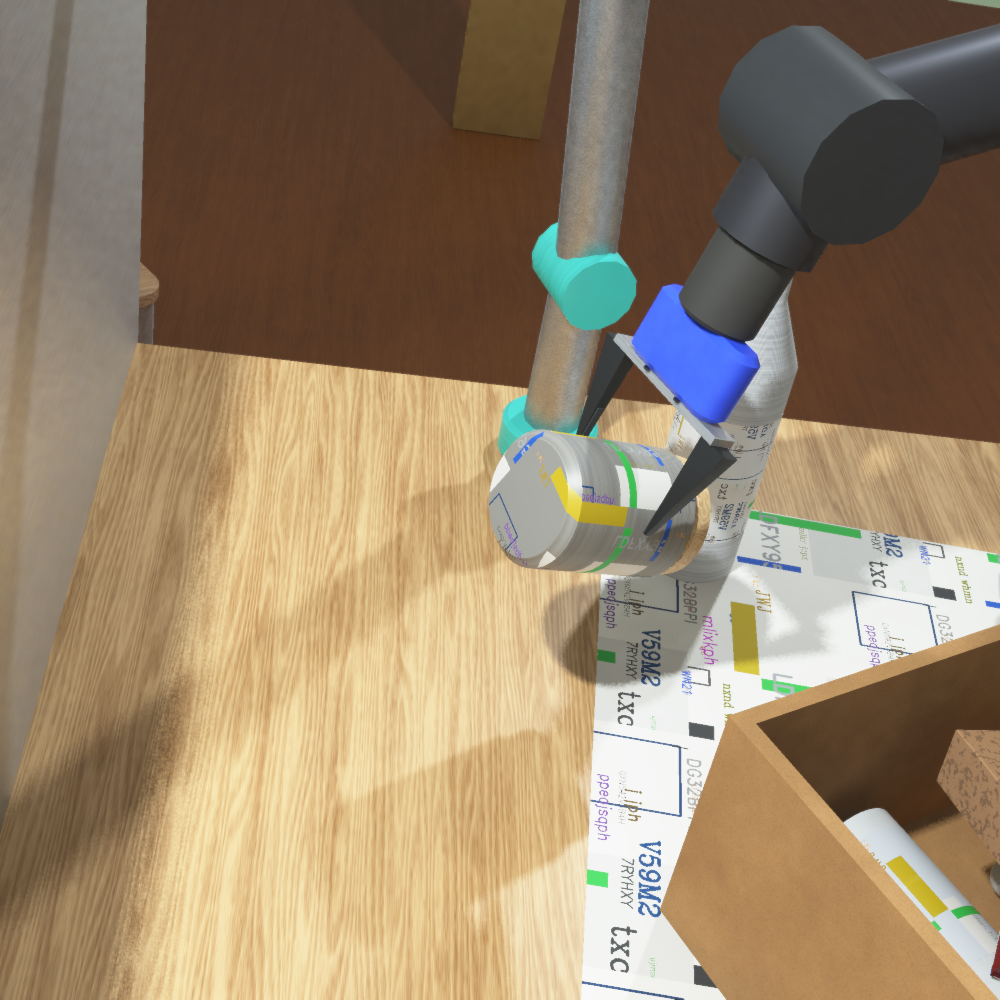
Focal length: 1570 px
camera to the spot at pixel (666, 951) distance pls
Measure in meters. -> ~0.935 meters
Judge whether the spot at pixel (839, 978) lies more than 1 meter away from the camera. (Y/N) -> N
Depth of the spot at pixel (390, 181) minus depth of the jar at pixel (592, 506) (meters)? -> ~2.694 meters
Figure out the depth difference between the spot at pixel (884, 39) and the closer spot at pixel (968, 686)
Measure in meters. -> ~3.989 meters
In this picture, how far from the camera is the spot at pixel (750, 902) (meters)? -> ~0.874 meters
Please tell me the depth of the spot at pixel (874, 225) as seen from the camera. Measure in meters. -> ~0.876 meters
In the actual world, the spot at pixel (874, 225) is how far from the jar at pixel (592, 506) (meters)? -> ~0.228 meters
